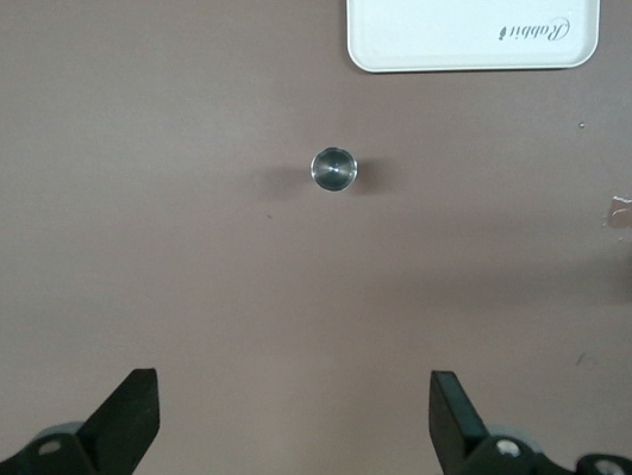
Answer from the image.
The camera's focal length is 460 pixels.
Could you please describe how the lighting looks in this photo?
The lighting is soft and fairly dim, with faint, blurry shadows on the surface.
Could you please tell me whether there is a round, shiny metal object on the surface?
Yes, there is a round, shiny metal object on the surface.
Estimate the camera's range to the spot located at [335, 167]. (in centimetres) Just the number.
59.4
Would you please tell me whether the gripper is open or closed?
It is open.
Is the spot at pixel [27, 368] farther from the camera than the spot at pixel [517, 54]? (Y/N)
Y.
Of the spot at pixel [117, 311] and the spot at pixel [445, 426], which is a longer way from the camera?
spot at pixel [117, 311]
